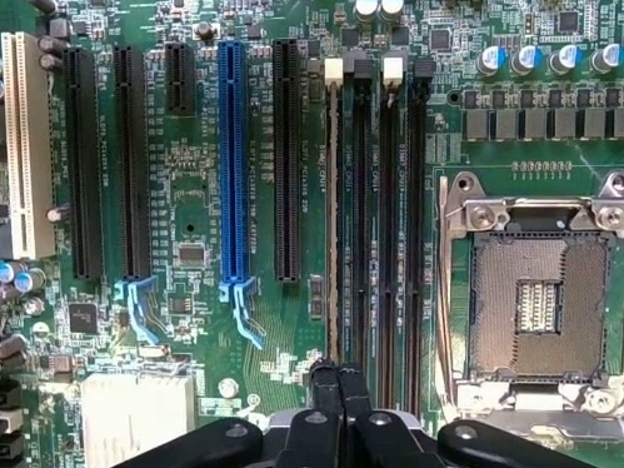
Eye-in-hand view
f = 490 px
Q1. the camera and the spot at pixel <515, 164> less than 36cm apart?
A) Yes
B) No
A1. A

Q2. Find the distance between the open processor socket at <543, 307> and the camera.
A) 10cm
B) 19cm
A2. B

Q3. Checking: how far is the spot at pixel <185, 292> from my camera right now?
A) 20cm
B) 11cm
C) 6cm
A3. A

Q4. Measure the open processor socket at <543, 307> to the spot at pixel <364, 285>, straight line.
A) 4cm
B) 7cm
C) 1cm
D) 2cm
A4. B

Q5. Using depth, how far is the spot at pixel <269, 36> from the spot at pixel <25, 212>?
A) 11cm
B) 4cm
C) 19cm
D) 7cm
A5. A

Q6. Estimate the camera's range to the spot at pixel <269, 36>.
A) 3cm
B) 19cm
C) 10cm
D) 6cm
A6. B

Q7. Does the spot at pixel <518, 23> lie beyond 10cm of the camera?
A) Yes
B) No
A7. A

